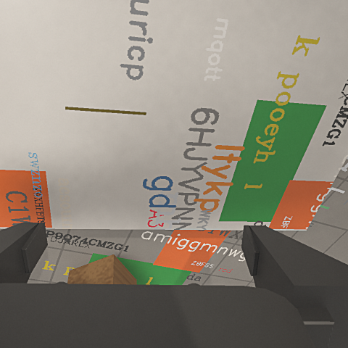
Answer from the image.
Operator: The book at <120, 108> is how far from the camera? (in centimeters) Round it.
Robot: ~13 centimeters
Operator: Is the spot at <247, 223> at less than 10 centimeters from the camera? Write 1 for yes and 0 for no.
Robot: 0
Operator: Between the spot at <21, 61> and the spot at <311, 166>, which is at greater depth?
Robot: the spot at <311, 166>
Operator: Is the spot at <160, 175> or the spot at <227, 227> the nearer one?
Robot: the spot at <160, 175>
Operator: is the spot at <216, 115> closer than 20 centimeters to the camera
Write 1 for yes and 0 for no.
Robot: 1
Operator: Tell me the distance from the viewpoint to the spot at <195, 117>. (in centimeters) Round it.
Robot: ~14 centimeters
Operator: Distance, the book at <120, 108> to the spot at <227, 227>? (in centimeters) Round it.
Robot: ~9 centimeters
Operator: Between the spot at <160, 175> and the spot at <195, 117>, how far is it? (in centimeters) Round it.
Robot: ~3 centimeters
